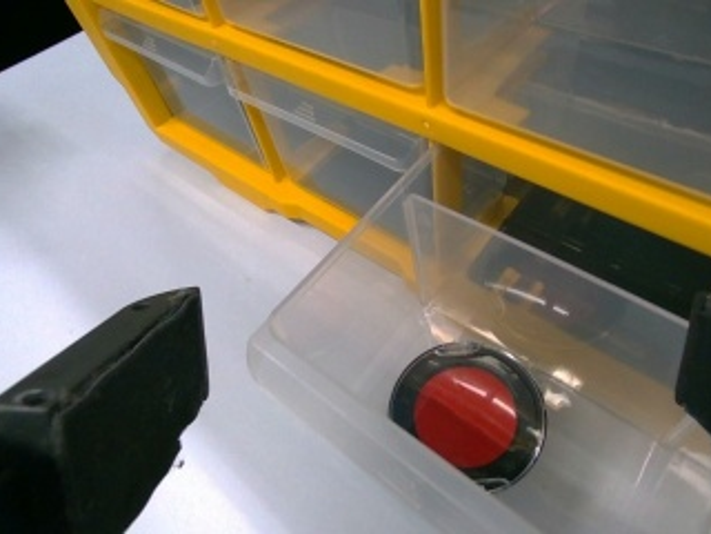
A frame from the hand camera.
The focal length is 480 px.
[request] What's the range from the camera to the spot at pixel (x=143, y=328) in centimetres? A rough figure will do.
[reply] 7 cm.
[request] Need to know how much deeper the round red-topped disc at (x=467, y=414) is than the spot at pixel (x=632, y=343). Give it in centimetres. A rough figure will do.
[reply] 4 cm.
[request] In three-dimensional space, how far apart are the spot at pixel (x=267, y=455) and the round red-topped disc at (x=467, y=414) in centimetres? A rough figure will do.
[reply] 10 cm.
